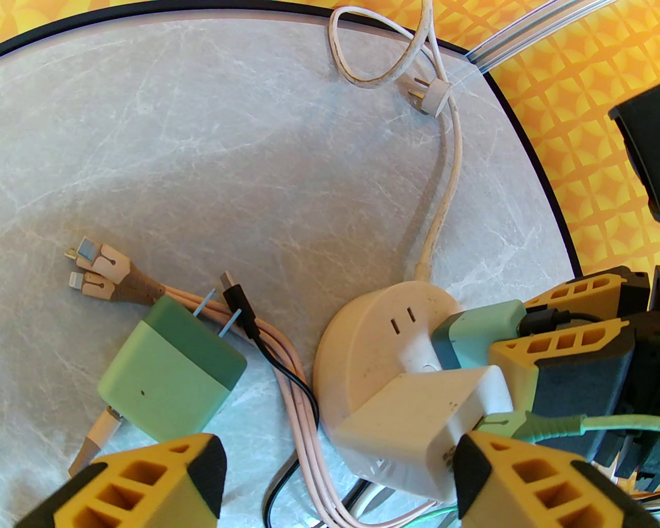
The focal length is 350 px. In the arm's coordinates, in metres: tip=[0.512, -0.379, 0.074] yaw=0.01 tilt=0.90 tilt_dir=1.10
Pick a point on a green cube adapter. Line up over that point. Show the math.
Green cube adapter: pixel (172, 373)
Spot straight below the gripper: (244, 416)
Offset right in the picture ≈ -0.036 m
Offset up in the picture ≈ 0.017 m
Picture right, in the arm's axes = (cos(yaw), sin(yaw)) = (cos(0.01), sin(0.01)) = (1.000, 0.010)
Picture up, in the arm's axes = (-sin(yaw), cos(yaw)) = (-0.010, 1.000)
Move = offset right × picture right + offset up × picture up = -0.036 × (1.000, 0.010) + 0.017 × (-0.010, 1.000) = (-0.036, 0.017) m
Target = tip + move = (0.512, -0.379) + (-0.036, 0.017) = (0.476, -0.362) m
Length of the move = √((-0.036)² + 0.017²) = 0.040 m
Lined up to begin with (within 0.02 m)? 0.040 ≥ 0.02, so no
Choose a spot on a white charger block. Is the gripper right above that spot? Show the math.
White charger block: pixel (399, 441)
Spot straight below the gripper: (244, 416)
Offset right in the picture ≈ 0.027 m
Offset up in the picture ≈ -0.004 m
Picture right, in the arm's axes = (cos(yaw), sin(yaw)) = (cos(0.01), sin(0.01)) = (1.000, 0.010)
Picture up, in the arm's axes = (-sin(yaw), cos(yaw)) = (-0.010, 1.000)
Move = offset right × picture right + offset up × picture up = 0.027 × (1.000, 0.010) + (-0.004) × (-0.010, 1.000) = (0.027, -0.004) m
Target = tip + move = (0.512, -0.379) + (0.027, -0.004) = (0.539, -0.383) m
Length of the move = √(0.027² + (-0.004)²) = 0.027 m
Lined up (within 0.02 m)? 0.027 ≥ 0.02, so no
